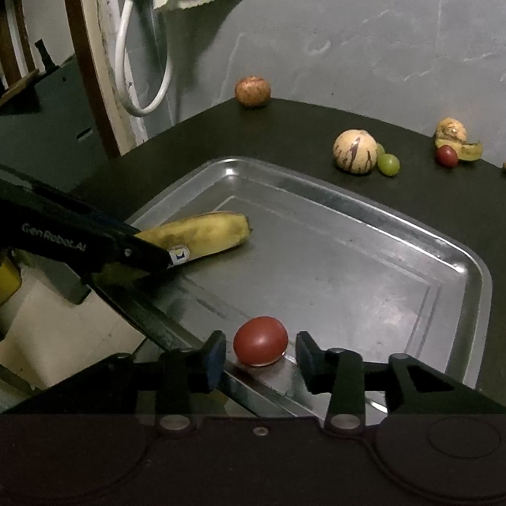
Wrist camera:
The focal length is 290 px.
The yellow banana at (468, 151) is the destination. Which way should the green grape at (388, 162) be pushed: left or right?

right

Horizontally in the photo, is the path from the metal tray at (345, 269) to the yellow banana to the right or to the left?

right

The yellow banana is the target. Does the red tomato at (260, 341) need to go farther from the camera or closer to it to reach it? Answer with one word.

farther

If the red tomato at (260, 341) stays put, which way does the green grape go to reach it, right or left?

left

